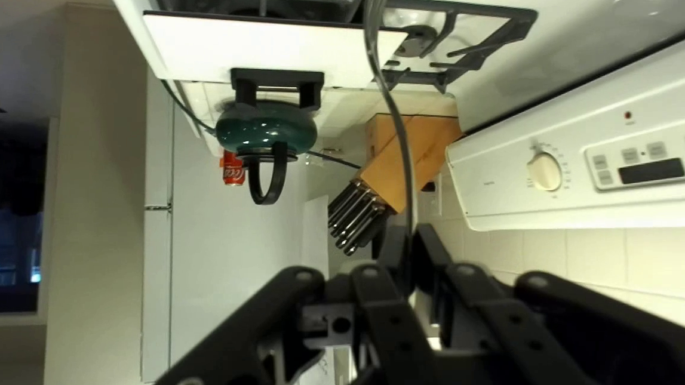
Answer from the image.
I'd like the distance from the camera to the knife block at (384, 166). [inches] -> Depth: 37.4 in.
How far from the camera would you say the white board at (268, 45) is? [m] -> Roughly 0.549 m from the viewpoint.
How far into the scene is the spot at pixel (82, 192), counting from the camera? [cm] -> About 213.7 cm from the camera.
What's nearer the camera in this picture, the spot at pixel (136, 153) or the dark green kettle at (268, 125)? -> The dark green kettle at (268, 125).
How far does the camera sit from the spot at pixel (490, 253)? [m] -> About 0.936 m.
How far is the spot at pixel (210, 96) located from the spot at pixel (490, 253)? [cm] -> Close to 65.7 cm.
